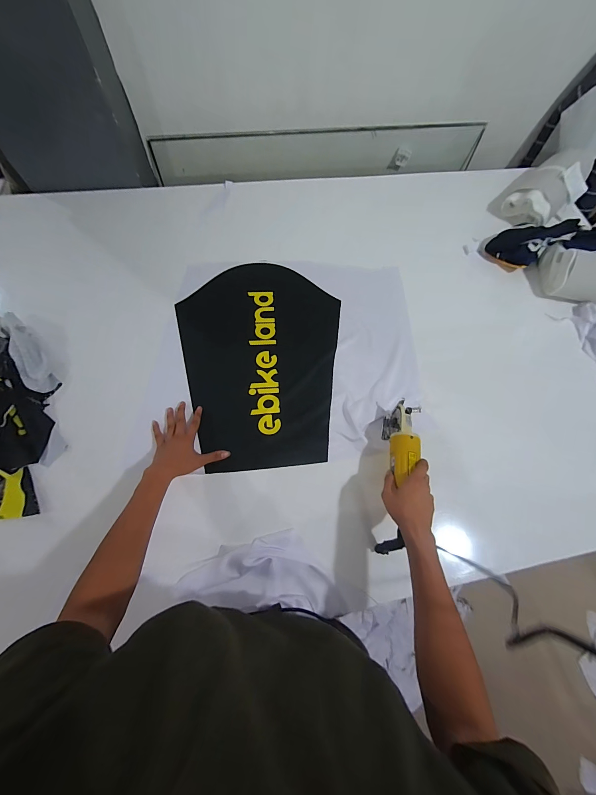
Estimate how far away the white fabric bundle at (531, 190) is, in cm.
96.2
